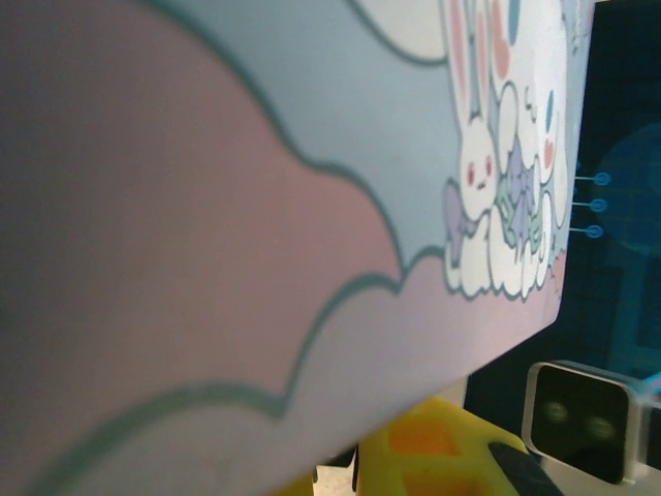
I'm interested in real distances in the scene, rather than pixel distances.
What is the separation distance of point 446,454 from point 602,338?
23.81 inches

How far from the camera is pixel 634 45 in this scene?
0.543m

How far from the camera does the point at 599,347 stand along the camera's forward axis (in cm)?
54.2

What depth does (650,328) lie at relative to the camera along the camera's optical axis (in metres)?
0.516

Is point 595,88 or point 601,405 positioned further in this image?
point 595,88

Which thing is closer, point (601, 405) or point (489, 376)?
point (601, 405)

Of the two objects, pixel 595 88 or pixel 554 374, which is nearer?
pixel 554 374

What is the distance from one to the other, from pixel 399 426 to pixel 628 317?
60.3 centimetres

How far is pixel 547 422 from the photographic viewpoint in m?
0.182

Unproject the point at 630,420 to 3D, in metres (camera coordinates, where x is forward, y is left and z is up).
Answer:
(0.162, -0.123, -0.070)

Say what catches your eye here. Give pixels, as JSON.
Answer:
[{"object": "pale blue patterned box", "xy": [311, 186]}]

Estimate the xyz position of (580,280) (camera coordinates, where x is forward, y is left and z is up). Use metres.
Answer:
(0.558, -0.351, -0.046)

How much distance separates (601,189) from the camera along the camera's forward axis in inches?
21.77

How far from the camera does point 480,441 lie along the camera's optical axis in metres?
0.061

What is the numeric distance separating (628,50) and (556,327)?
1.294ft

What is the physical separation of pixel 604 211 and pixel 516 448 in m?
0.607

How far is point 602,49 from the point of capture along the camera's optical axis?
1.843 ft

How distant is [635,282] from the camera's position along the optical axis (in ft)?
1.730
